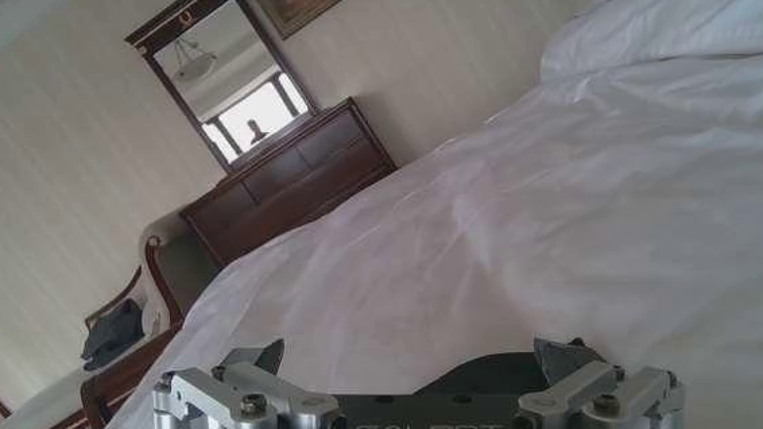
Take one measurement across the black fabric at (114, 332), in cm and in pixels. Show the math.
Real size ≈ 42.3 cm
Edge pixels: (81, 357), (140, 314)
Size in the image = √((140 − 81)² + (357 − 314)²) = 73 px
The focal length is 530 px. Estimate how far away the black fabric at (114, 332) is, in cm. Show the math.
Distance from the camera = focal length × real size ÷ size in the image = 530 × 42.3 ÷ 73 = 307.1 cm
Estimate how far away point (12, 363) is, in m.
3.626
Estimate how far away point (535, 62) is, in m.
3.216
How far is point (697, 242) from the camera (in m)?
0.363
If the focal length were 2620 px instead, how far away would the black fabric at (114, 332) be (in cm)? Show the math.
Distance from the camera = focal length × real size ÷ size in the image = 2620 × 42.3 ÷ 73 = 1518.2 cm
